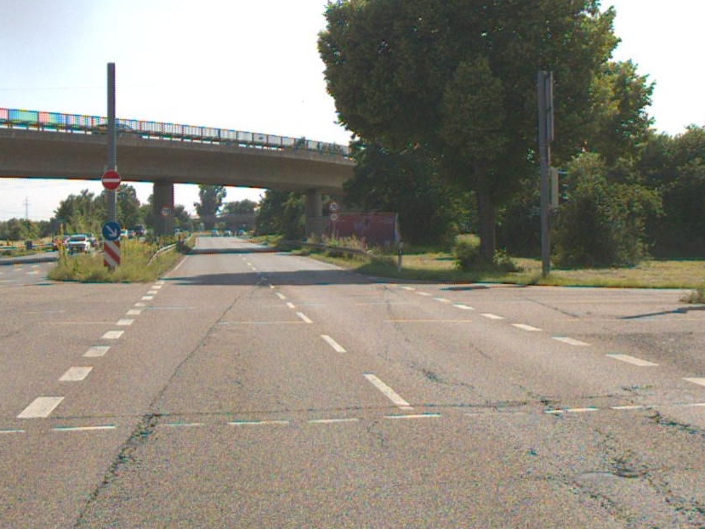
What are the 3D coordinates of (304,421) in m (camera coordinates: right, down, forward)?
(-0.40, 1.23, 11.35)

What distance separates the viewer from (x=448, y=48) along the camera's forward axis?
51.3 metres

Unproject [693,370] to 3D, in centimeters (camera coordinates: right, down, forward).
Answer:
(377, 112, 1561)

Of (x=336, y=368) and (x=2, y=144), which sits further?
(x=2, y=144)

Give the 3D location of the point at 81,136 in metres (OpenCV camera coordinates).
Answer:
(-15.62, -7.03, 78.18)

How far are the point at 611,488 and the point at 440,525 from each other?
171 centimetres

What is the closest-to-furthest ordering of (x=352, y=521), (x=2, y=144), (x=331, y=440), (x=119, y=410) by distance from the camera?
(x=352, y=521) → (x=331, y=440) → (x=119, y=410) → (x=2, y=144)

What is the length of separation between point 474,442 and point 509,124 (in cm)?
4308

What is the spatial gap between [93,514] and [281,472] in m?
1.80

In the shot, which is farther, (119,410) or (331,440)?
(119,410)

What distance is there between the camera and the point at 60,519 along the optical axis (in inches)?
283

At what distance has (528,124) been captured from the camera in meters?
51.1

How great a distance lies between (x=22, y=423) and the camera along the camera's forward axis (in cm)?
1092

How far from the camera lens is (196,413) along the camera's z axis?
38.0ft

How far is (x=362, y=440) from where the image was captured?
1031 cm

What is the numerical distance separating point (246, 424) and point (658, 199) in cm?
5766

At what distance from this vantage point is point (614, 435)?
10.6m

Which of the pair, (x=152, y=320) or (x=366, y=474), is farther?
(x=152, y=320)

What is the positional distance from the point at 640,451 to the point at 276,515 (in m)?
3.50

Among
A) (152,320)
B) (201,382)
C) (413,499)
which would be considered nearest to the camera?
(413,499)

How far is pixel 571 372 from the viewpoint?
15428 mm

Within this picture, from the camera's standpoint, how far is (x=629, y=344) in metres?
19.3

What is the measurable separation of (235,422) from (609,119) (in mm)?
41807
